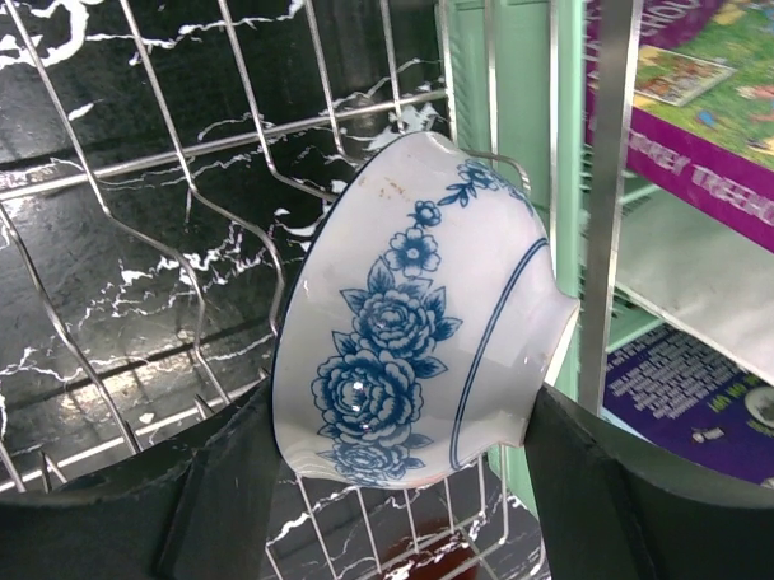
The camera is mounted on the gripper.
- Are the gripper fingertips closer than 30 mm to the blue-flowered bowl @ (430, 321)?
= No
